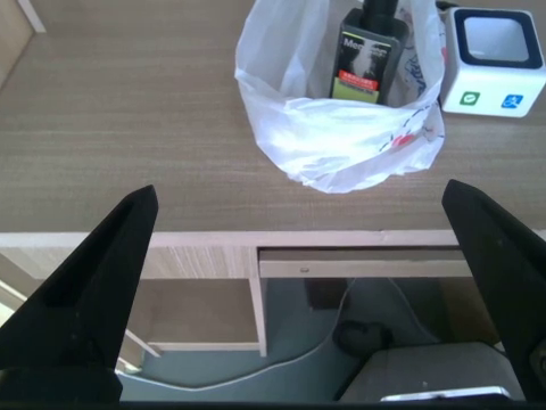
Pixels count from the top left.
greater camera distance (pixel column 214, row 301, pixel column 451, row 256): Pixel column 214, row 301.
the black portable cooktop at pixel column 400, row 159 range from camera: Not found.
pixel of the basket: No basket visible.
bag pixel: column 338, row 125
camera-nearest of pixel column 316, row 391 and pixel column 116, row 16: Pixel column 116, row 16.
